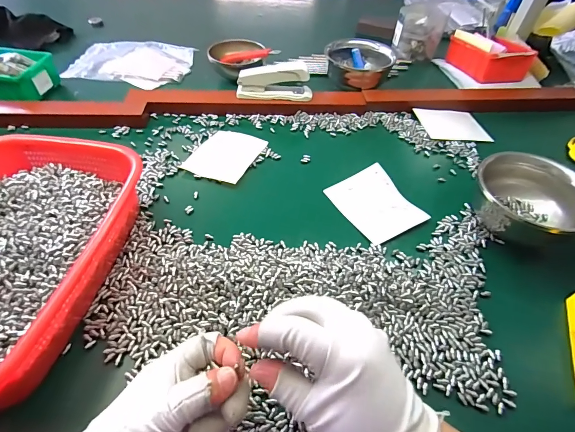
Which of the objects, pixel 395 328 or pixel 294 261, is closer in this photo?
pixel 395 328

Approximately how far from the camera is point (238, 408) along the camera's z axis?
8.32 inches

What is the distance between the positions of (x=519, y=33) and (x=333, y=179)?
538mm

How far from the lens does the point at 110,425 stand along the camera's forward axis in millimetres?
199

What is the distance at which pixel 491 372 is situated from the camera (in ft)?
0.984

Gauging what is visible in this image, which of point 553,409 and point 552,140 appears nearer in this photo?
point 553,409

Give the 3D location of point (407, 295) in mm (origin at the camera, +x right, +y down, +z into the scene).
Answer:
(122, 81, 340)

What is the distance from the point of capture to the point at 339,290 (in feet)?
1.093

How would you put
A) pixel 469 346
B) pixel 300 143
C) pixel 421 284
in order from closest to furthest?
pixel 469 346 → pixel 421 284 → pixel 300 143

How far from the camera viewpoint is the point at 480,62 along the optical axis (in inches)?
24.72

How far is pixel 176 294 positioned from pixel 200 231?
3.48 inches

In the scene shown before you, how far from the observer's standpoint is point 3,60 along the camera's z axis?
568mm

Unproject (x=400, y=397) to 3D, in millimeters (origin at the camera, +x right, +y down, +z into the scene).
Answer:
(68, 111, 201)

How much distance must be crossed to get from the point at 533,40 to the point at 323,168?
2.053ft

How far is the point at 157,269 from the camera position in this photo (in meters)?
0.351

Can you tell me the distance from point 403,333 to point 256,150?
1.060 ft

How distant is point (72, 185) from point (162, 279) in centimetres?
15.9

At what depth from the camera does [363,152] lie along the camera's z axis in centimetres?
51.4

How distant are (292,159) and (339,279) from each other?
220 millimetres

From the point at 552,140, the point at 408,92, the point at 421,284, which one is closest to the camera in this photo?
the point at 421,284

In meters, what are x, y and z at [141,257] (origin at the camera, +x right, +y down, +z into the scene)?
(-0.162, 0.046, 0.363)

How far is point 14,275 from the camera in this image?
306mm

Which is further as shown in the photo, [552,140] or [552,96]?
[552,140]
